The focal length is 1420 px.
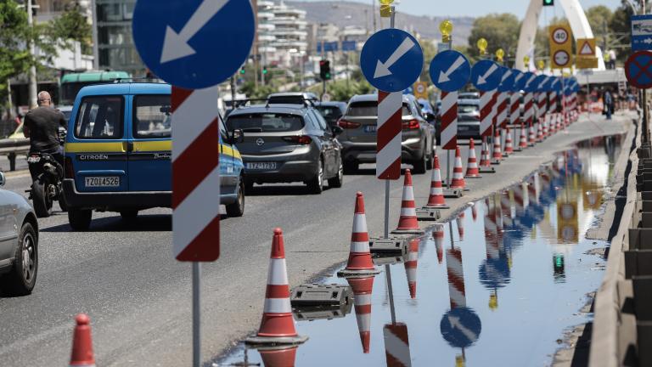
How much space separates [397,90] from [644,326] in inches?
365

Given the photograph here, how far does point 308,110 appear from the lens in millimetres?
25125

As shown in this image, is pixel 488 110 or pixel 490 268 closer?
pixel 490 268

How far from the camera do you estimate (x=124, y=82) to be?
1809cm

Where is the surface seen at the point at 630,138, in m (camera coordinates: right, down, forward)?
(9.67, -1.42, 45.22)

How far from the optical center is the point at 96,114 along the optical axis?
57.6 ft

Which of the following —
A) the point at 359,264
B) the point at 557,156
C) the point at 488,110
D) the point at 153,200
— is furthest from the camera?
the point at 557,156

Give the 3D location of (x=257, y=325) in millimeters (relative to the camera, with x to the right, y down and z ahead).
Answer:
(-464, 965, 9656)

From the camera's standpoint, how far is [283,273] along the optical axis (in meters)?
8.96

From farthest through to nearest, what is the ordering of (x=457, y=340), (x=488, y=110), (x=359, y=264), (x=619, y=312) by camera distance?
(x=488, y=110) > (x=359, y=264) > (x=457, y=340) > (x=619, y=312)

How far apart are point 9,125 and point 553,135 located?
23636 millimetres

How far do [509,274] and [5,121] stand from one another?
180 feet

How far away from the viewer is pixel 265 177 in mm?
24047

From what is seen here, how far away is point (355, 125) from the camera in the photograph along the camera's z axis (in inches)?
1198

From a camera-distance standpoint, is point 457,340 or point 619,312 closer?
point 619,312

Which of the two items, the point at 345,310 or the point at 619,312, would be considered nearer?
the point at 619,312

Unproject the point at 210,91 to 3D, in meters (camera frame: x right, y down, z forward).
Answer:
(-0.55, -0.44, 6.84)

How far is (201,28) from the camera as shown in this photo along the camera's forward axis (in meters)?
6.73

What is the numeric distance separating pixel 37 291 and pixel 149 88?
6068mm

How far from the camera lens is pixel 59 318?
33.4 feet

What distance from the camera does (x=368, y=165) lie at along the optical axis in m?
36.4

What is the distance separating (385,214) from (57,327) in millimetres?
5505

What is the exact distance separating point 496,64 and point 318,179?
367 inches
